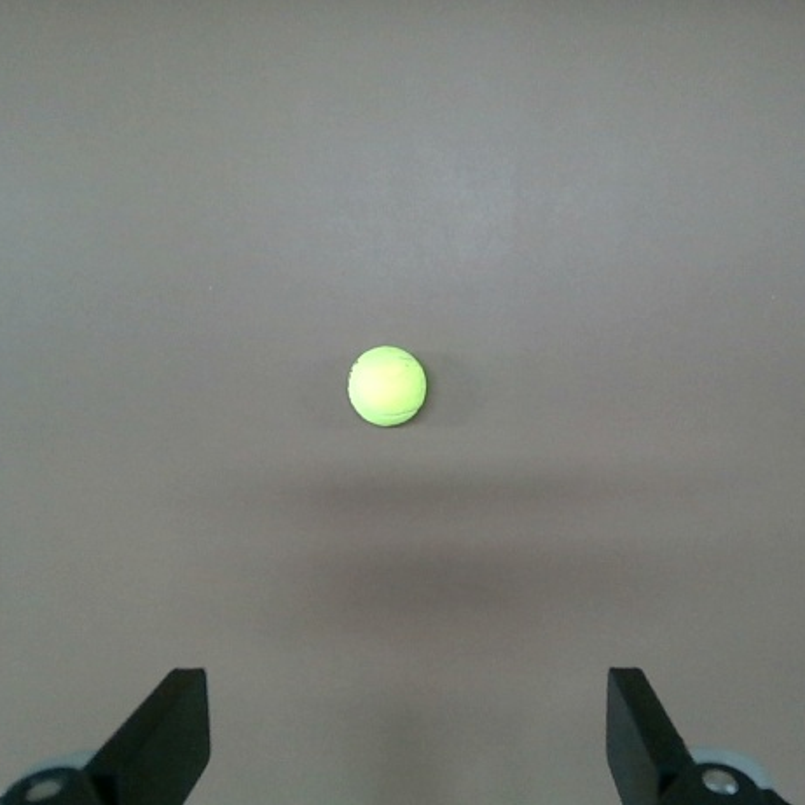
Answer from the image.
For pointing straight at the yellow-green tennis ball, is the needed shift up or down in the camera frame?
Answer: up
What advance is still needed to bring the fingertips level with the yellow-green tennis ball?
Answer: 399 millimeters
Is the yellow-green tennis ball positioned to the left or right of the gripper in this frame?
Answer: left
